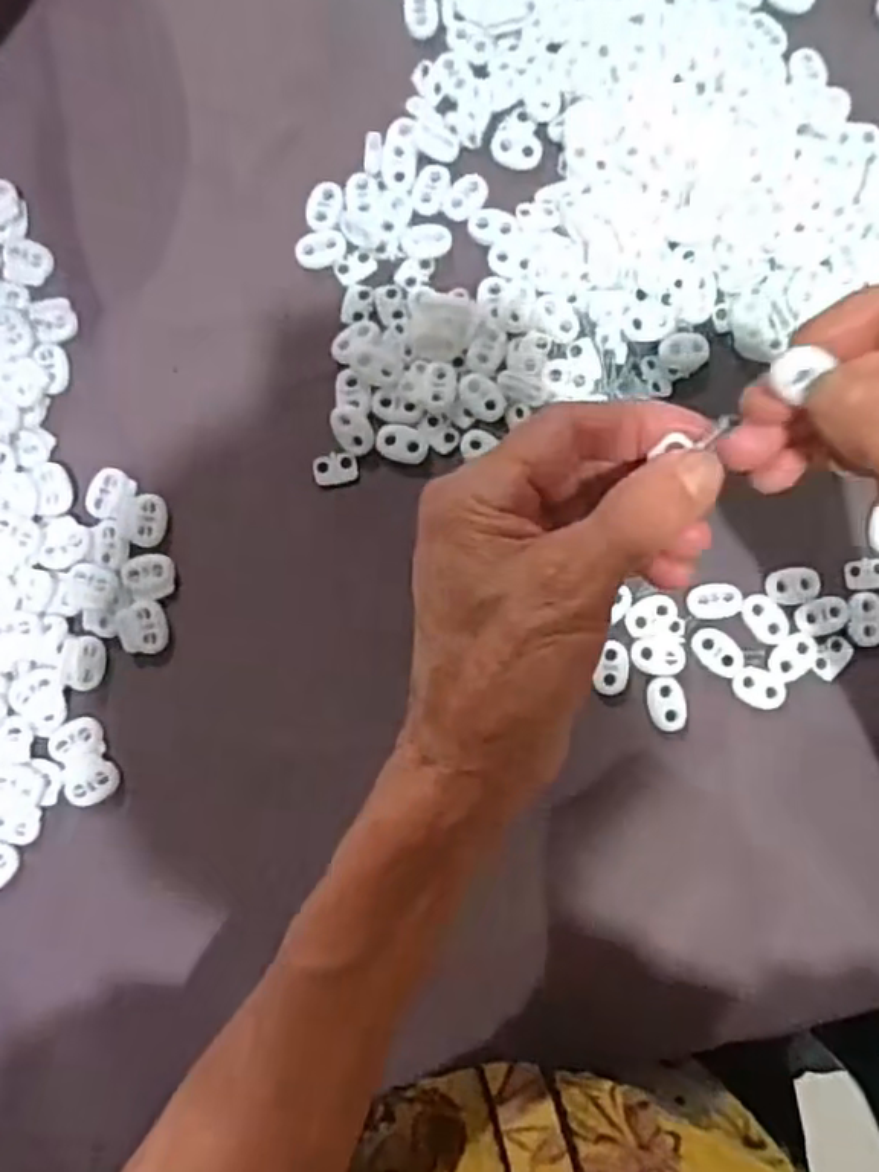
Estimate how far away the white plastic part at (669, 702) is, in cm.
36.6
